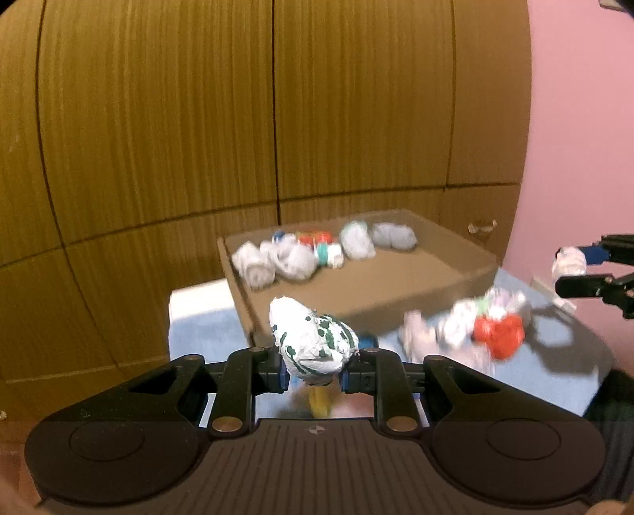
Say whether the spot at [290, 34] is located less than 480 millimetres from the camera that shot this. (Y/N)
Y
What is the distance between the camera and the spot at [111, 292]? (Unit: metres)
0.366 metres
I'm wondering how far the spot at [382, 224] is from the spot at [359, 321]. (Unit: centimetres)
23.6 centimetres
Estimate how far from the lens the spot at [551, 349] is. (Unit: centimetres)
24.5 centimetres
